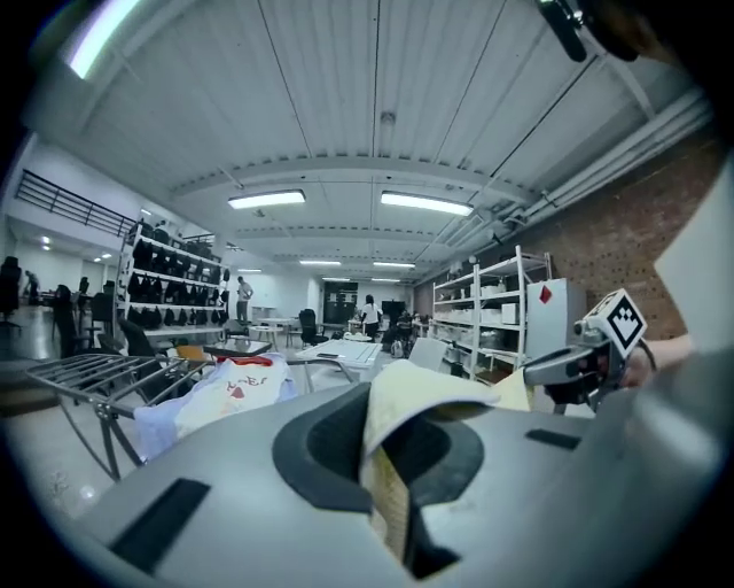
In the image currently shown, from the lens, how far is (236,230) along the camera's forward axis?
11.651 ft

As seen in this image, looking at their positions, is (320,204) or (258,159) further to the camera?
(320,204)

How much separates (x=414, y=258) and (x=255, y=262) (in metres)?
4.870

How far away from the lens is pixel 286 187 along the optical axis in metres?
2.217

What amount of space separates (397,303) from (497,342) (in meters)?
3.658

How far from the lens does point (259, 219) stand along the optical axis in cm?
318.0

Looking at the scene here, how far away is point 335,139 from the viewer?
1465 mm

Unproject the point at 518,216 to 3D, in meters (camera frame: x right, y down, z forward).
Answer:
(2.229, -1.188, 1.982)

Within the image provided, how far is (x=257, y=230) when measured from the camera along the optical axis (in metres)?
3.644

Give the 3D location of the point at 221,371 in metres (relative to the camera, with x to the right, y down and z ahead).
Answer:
(-0.525, 0.270, 0.471)

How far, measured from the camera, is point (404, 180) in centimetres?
210.3

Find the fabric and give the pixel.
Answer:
[419,395]

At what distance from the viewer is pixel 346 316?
5.620 meters

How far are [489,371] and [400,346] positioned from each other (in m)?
2.412

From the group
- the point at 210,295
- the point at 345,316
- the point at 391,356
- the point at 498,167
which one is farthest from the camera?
the point at 345,316

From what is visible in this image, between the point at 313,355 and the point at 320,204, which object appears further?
the point at 320,204

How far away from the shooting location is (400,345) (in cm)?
422.6

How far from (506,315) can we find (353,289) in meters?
4.430
